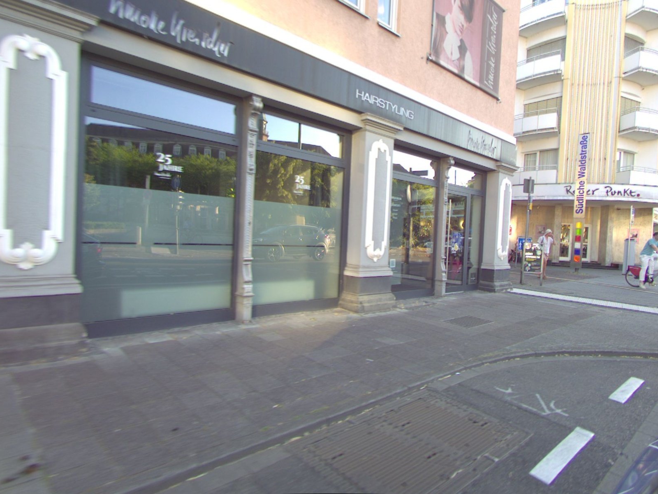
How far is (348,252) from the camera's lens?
7144mm

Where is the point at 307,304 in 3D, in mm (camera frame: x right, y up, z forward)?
(-344, -891, 6656)

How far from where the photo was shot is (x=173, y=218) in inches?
202

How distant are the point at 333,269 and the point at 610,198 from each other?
67.7ft

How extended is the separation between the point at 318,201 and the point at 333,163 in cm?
68

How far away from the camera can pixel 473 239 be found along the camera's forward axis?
10.8 metres

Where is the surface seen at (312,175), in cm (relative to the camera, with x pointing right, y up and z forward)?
(-28, 119, 703)

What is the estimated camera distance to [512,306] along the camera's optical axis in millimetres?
8038

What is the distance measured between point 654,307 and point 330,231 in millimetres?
7719

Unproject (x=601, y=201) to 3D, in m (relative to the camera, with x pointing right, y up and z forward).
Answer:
(15.43, 2.45, 22.88)

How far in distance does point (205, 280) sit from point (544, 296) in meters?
8.10

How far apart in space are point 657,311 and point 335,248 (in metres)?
7.11

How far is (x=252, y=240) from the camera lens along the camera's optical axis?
580cm

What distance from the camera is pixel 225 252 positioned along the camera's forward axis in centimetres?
565

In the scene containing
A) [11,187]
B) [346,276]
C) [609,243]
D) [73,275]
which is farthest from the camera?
[609,243]

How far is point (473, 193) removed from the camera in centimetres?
1118

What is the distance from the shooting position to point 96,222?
456 centimetres

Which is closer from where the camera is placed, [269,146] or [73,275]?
[73,275]

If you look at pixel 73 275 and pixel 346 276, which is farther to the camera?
pixel 346 276

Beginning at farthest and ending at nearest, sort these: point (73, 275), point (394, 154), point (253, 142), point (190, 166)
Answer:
point (190, 166) > point (394, 154) > point (253, 142) > point (73, 275)

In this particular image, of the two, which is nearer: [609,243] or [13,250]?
[13,250]

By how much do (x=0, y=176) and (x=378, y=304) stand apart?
5.35 meters

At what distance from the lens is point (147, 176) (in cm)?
1540
